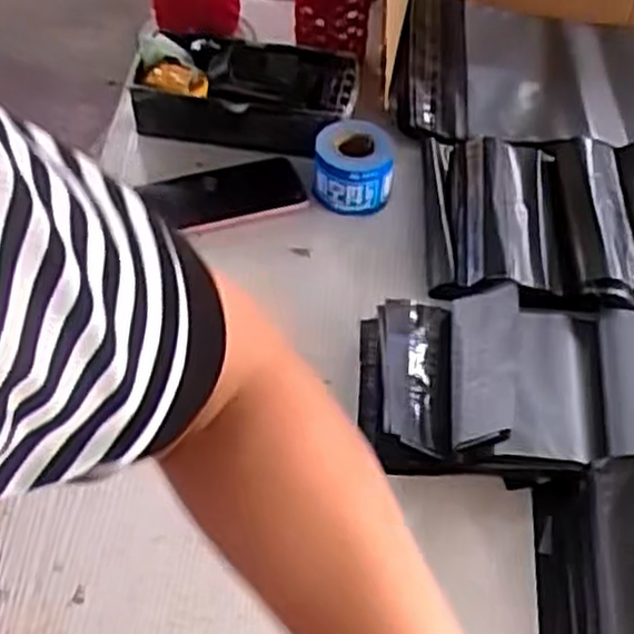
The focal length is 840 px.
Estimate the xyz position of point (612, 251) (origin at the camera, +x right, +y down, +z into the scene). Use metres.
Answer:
(0.271, -0.059, 0.762)

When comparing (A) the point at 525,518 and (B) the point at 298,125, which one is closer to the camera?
(A) the point at 525,518

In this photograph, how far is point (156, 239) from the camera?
345 millimetres

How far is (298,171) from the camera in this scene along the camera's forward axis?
2.952 ft

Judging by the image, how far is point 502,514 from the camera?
0.63m

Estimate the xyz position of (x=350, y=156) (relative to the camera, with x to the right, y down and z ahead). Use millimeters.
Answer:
(34, -153, 830)

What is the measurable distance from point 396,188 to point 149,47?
30.1 centimetres

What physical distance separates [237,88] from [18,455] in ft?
2.14

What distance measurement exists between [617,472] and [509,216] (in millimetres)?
322

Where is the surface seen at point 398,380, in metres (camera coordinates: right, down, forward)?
(0.069, 0.054, 0.698)

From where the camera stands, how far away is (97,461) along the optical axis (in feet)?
1.07

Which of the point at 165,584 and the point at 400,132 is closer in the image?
the point at 165,584

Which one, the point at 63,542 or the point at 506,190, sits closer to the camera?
the point at 63,542

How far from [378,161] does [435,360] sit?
8.35 inches

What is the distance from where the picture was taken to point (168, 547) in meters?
0.62

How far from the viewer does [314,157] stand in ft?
2.81

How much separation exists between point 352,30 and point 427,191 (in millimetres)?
233

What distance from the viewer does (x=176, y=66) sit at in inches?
36.11

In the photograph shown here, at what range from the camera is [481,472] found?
65.5cm

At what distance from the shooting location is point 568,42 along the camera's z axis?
3.352 ft

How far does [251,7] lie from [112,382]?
957mm
